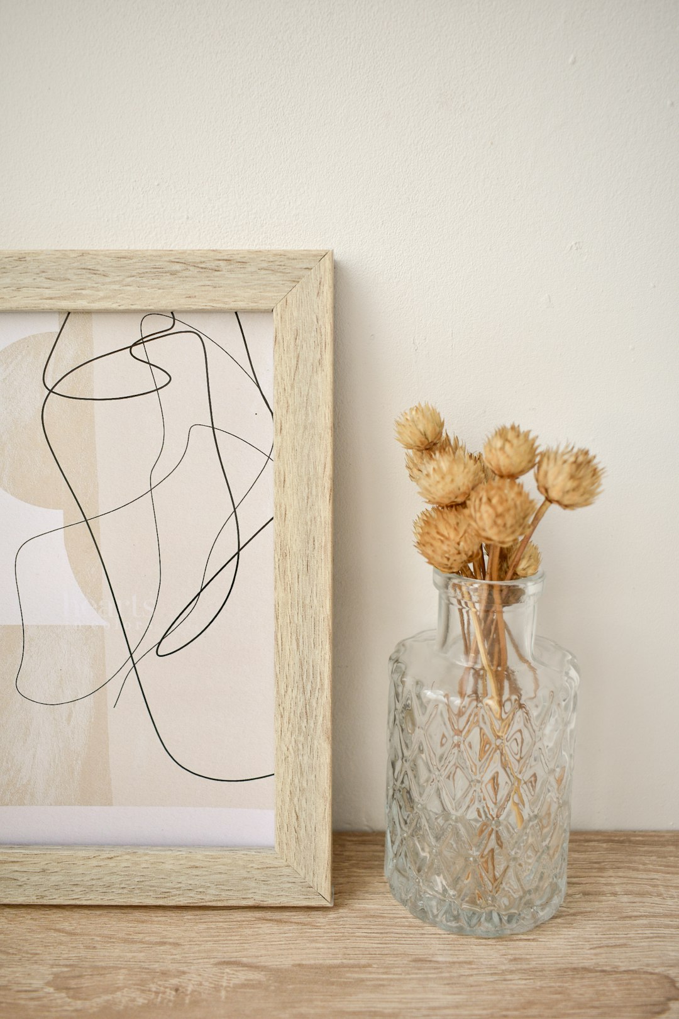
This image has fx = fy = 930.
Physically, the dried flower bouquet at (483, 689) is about 7 inches in length.
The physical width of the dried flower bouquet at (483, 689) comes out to 3 inches.
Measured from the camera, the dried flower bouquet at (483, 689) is 13 inches away.
